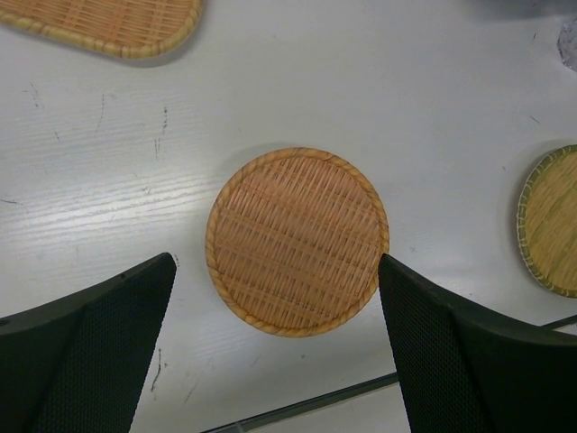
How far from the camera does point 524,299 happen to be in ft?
1.36

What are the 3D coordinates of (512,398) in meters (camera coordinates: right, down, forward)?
(0.039, 0.031, 0.061)

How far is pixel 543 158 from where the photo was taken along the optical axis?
41.6 centimetres

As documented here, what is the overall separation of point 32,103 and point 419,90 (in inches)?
14.56

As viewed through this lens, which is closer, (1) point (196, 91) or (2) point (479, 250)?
(1) point (196, 91)

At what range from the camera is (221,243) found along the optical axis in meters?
0.32

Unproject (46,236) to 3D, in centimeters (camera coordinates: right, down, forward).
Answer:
(-20.9, 1.5, 30.2)

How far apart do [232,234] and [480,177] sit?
28.5 cm

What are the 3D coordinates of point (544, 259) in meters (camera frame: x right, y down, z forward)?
(0.297, 0.046, 0.405)

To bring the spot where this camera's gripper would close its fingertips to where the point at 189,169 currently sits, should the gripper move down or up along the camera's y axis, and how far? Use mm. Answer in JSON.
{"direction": "up", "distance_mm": 63}

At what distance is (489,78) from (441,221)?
0.568ft

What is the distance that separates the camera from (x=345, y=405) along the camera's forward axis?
1.185 ft

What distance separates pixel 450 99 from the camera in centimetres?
38.7

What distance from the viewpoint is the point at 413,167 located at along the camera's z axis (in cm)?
37.8

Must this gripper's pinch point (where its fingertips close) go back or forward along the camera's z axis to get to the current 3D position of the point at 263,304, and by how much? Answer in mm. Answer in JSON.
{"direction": "forward", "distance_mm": 182}

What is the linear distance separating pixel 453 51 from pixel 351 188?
0.20m

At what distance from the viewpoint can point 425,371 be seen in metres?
0.09

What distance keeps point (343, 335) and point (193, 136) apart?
9.73 inches

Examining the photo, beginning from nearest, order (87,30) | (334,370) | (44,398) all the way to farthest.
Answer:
(44,398) < (87,30) < (334,370)

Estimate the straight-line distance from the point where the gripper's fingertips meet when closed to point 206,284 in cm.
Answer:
20.2

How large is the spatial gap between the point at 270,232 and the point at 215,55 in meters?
0.17

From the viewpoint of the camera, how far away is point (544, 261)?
0.41 meters

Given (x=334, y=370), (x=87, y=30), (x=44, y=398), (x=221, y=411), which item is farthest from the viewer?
(x=334, y=370)

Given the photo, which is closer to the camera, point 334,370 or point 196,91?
point 196,91

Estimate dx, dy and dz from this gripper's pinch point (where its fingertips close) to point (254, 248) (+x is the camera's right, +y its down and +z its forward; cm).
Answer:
(-2.5, 1.0, 18.1)

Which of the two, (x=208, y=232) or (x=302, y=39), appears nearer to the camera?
(x=208, y=232)

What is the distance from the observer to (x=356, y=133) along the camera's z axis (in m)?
0.36
